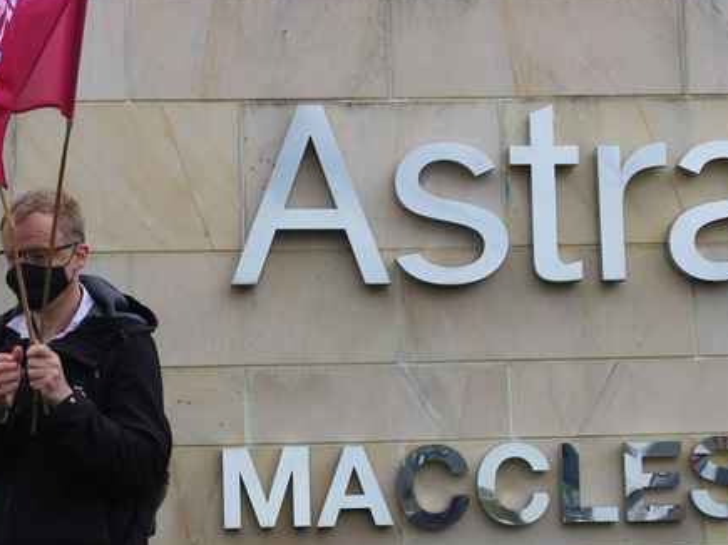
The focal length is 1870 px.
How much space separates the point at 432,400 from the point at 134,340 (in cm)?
164

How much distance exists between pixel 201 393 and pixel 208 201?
2.04 feet

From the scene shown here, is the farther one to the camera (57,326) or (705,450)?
(705,450)

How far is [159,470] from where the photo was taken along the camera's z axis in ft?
14.9

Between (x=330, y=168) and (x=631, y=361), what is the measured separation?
3.84 feet

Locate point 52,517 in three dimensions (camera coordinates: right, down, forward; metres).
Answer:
(-0.74, 0.58, 4.43)

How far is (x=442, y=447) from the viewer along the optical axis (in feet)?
19.6

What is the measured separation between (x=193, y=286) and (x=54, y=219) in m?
1.51

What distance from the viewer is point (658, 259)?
6.16 metres

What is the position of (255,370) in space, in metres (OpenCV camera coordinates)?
(-0.35, 0.31, 5.99)

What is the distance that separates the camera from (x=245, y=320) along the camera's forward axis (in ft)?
19.7

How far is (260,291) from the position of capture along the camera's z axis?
602 cm

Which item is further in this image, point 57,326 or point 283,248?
point 283,248

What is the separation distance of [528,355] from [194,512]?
119 centimetres

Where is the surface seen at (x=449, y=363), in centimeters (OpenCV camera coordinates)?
(28, 30, 605)

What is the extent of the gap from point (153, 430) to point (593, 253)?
6.94ft

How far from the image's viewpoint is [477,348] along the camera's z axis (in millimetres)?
6066

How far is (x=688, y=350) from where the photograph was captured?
6.13 metres

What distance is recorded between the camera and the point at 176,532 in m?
5.92

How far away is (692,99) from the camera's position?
6218 mm
